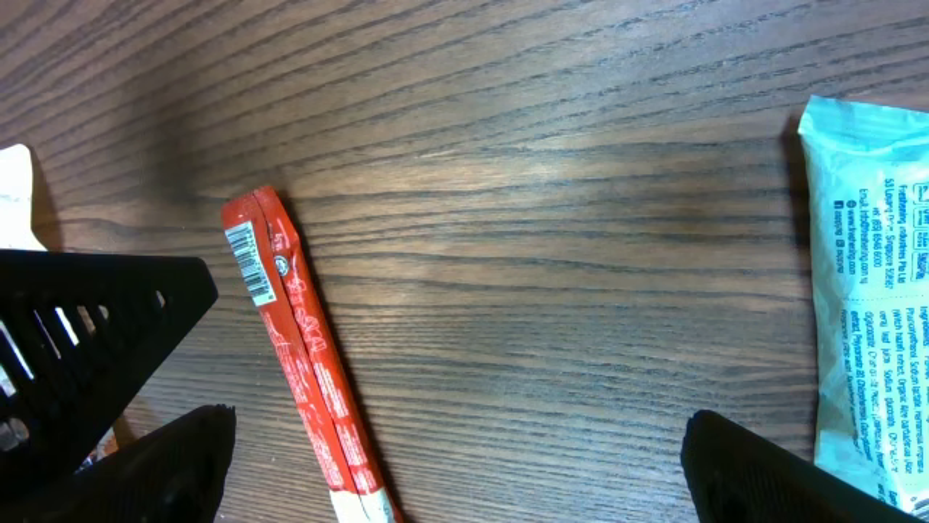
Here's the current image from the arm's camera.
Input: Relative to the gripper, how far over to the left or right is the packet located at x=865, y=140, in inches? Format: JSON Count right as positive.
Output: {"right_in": 3.5}
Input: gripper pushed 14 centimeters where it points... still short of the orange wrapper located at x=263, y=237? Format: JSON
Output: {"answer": false}
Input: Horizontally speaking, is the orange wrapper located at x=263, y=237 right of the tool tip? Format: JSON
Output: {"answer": false}
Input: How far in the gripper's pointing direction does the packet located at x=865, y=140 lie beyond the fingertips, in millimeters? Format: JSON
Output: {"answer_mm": 32}
